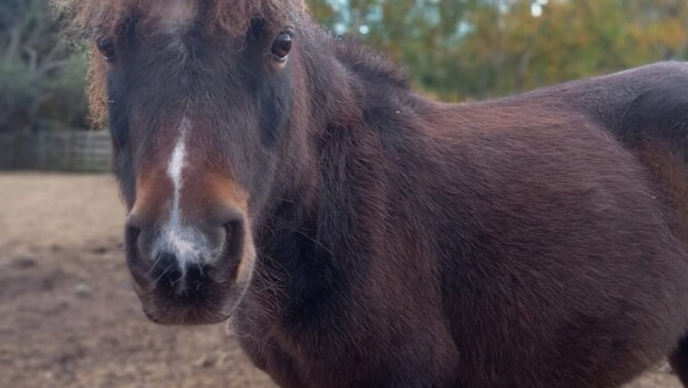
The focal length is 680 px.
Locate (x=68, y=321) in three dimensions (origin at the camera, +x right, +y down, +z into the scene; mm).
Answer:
(-2569, 1191, 6225)

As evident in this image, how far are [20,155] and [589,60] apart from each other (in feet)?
74.7

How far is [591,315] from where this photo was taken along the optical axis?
244 centimetres

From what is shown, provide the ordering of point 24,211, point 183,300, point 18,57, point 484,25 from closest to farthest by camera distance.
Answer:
point 183,300 < point 484,25 < point 24,211 < point 18,57

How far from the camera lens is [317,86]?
2.32 meters

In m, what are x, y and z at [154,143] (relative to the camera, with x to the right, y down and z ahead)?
(-0.48, -0.13, 1.69)

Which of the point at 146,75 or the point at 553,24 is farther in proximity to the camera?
the point at 553,24

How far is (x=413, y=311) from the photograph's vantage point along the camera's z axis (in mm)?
2200

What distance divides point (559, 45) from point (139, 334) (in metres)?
7.19

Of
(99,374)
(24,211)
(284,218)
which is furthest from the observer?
(24,211)

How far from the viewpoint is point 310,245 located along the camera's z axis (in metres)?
2.21

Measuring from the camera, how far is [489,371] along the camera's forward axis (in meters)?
2.39

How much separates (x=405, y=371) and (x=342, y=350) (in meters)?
0.21

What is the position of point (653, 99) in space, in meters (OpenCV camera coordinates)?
(1.25, -0.39, 2.83)

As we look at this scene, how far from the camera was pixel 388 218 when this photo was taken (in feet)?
7.52

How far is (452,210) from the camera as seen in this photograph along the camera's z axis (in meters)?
2.41

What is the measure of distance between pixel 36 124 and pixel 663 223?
22426 millimetres

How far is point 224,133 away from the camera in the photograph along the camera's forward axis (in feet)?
5.68

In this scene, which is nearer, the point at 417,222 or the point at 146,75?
the point at 146,75

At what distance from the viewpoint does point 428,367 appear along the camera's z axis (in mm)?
2168

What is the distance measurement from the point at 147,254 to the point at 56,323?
5.23 meters

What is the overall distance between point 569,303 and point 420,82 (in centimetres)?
588

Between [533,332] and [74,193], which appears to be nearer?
[533,332]
